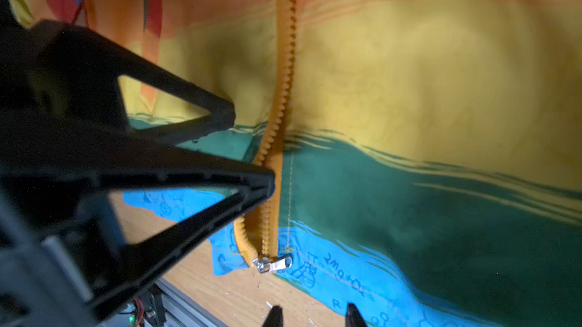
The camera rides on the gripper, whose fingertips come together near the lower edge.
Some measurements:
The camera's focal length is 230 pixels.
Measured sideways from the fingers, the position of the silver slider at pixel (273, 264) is 23 millimetres left.
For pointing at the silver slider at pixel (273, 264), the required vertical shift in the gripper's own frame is down.
